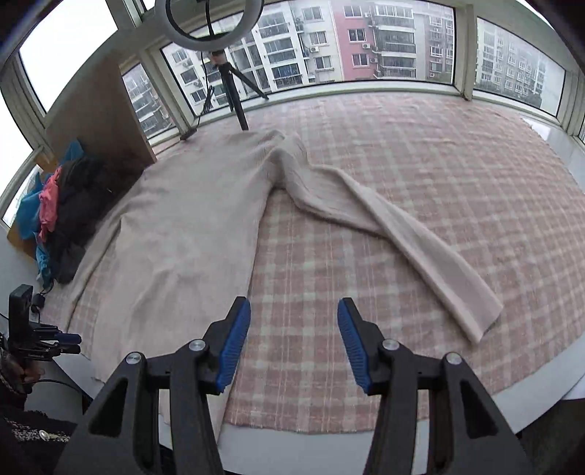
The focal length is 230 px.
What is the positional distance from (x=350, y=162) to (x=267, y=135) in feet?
0.69

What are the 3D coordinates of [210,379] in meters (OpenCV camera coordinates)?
(-0.028, 0.047, 0.063)

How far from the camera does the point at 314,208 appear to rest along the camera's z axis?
0.30 metres

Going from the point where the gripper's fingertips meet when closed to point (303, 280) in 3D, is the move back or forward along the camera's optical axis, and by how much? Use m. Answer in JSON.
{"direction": "forward", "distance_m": 0.118}

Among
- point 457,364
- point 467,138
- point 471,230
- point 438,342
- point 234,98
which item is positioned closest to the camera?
point 457,364

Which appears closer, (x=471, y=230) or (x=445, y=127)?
(x=471, y=230)

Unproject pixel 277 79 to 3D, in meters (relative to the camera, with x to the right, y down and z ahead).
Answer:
(-0.046, -0.474, 0.524)

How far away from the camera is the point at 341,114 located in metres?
0.43

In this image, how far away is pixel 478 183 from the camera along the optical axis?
261 millimetres

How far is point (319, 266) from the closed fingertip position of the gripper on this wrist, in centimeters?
12.7

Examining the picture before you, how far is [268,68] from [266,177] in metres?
0.41

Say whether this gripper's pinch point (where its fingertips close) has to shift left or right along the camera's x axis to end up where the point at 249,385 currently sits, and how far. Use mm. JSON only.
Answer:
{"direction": "left", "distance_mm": 46}

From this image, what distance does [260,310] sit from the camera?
23.9 centimetres

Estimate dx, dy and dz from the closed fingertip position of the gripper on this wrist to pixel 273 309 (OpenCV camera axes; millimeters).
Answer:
(-23, 34, 107)

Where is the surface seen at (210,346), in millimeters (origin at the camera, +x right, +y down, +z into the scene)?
(-32, 40, 76)

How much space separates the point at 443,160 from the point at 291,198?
0.881 feet

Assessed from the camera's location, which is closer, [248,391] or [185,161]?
[248,391]

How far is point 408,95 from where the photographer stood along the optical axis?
453 mm

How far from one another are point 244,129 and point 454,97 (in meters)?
0.61

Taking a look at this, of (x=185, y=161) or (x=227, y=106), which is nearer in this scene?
(x=185, y=161)

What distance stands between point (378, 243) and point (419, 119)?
0.34 m

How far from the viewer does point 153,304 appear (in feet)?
0.90

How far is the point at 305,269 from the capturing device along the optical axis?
25.5 centimetres

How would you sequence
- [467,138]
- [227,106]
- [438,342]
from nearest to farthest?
[438,342] → [467,138] → [227,106]

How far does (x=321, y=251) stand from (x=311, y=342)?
0.346ft

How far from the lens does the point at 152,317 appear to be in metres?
0.26

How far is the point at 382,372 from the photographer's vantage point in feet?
0.22
